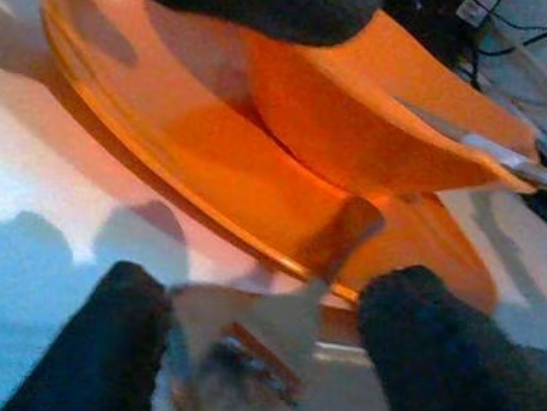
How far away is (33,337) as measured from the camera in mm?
133

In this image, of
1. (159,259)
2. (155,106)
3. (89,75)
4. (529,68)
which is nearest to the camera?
(159,259)

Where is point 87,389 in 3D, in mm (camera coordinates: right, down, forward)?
(-24, 24, 70)

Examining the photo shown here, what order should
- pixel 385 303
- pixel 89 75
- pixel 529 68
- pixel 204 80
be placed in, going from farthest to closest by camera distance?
pixel 529 68 > pixel 204 80 > pixel 89 75 > pixel 385 303

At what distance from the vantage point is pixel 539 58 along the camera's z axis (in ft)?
2.083

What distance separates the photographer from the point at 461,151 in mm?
215

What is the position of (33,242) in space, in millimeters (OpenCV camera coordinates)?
(-68, 11, 155)

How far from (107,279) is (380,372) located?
5.7 cm

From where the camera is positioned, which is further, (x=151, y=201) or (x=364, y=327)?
(x=151, y=201)

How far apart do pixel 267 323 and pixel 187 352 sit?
1.44 inches

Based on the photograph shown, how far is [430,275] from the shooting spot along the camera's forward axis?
100mm

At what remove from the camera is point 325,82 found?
0.221 m

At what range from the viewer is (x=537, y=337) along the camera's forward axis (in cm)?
32.1

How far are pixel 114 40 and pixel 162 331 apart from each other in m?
0.187

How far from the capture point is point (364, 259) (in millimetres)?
246

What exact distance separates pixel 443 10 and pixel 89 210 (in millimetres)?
570

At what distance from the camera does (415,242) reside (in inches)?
11.24

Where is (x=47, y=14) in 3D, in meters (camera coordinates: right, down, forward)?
(-0.086, -0.072, 0.213)

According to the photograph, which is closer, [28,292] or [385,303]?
[385,303]

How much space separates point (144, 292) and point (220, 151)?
5.80 inches

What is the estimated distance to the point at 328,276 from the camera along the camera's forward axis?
0.714ft

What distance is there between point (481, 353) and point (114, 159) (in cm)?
16.0

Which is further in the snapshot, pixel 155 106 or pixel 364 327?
pixel 155 106
